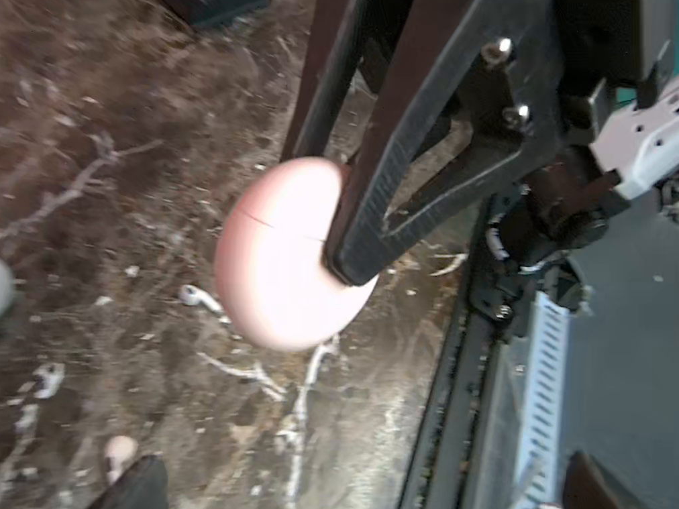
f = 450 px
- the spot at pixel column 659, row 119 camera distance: 341 millimetres
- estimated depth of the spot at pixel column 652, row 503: 426 millimetres
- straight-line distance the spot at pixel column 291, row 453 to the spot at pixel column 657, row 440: 383 millimetres
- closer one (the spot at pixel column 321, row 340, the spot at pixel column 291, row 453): the spot at pixel column 321, row 340
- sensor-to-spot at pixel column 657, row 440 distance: 462 millimetres
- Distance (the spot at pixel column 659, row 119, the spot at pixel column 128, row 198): 434 millimetres
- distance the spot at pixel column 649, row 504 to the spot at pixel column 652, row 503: 3 millimetres
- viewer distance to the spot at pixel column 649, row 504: 425 millimetres
